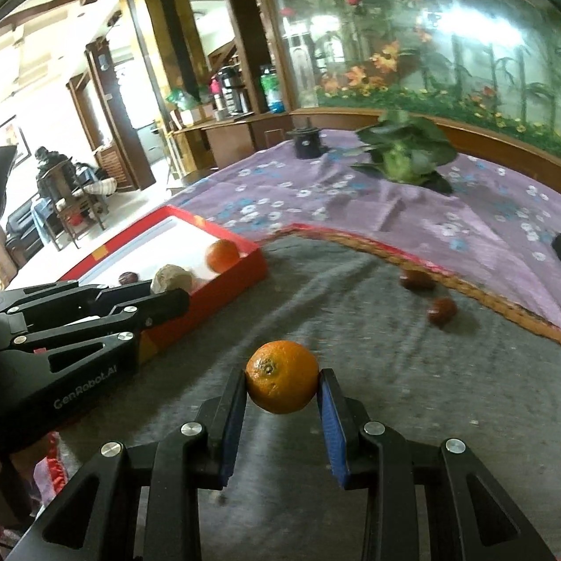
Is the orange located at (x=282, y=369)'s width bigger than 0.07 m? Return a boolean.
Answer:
false
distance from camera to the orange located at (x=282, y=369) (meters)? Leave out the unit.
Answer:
0.110
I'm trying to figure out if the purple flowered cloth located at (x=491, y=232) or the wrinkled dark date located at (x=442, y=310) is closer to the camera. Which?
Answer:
wrinkled dark date
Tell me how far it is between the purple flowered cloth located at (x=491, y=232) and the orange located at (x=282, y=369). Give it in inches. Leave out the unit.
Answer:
11.3
